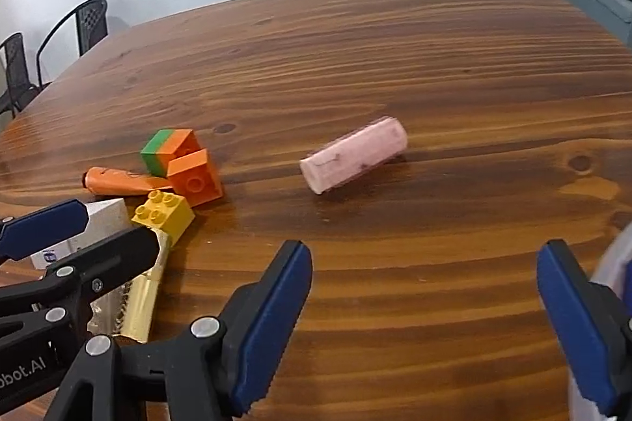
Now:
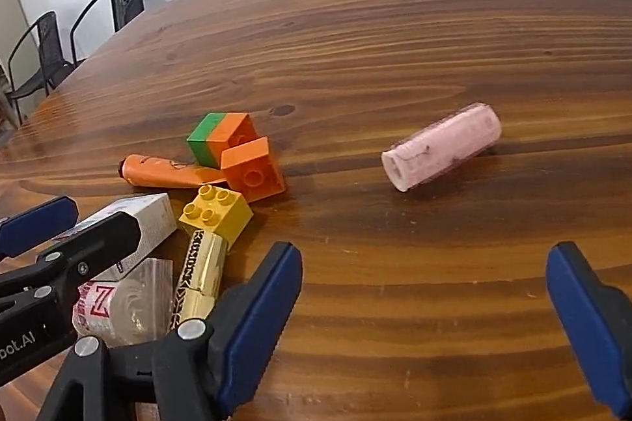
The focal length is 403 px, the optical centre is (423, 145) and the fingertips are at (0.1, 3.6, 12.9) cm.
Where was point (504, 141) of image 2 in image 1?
[413, 150]
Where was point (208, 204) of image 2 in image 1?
[156, 206]
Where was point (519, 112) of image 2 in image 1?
[432, 125]
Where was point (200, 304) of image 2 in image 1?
[147, 293]
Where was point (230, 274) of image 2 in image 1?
[173, 266]
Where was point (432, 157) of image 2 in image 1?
[342, 163]
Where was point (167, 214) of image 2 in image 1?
[123, 215]
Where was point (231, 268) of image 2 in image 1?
[174, 260]
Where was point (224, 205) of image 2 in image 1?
[169, 206]
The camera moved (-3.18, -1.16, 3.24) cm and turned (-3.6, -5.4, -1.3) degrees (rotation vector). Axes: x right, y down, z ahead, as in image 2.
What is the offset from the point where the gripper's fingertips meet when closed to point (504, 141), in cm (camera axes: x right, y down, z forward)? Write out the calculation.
In image 1: (413, 150)
Lens distortion: small
With the camera's turn undone = (413, 150) rotated by (3.6, 5.4, 1.3) degrees = (451, 125)
Parallax in x = 451 − 504 = -53 px
Pixels from centre = 451 − 423 = 28 px
Depth = (focal length × move right − pixels from centre × move ahead) ÷ parallax = (403 × (-3.18) − 28 × 3.24) ÷ (-53) = (-1281.54 − 90.72) ÷ (-53) = -1372.26 ÷ (-53) = 25.9 cm
Right of the camera = (x − centre x) × depth ÷ focal length = (504 − 423) × 25.9 ÷ 403 = 5.2 cm
Down from the camera = (y − centre y) × depth ÷ focal length = (141 − 145) × 25.9 ÷ 403 = -0.3 cm
Offset = (right, down, depth) − fingertips = (5.2, -0.3, 25.9) − (0.1, 3.6, 12.9) = (5.1, -3.9, 13.0) cm
If I closed now, would that point be between the fingertips? no
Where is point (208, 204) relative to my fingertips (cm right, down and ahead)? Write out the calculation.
In image 1: (156, 206)
Lens distortion: too large to triangulate
Depth ≈ 20.7 cm
Right of the camera ≈ -12.4 cm
Down from the camera ≈ 3.4 cm
Offset = (right, down, depth) − fingertips = (-12.4, 3.4, 20.7) − (0.1, 3.6, 12.9) = (-12.5, -0.2, 7.8) cm
If I closed now, would that point be between the fingertips? no
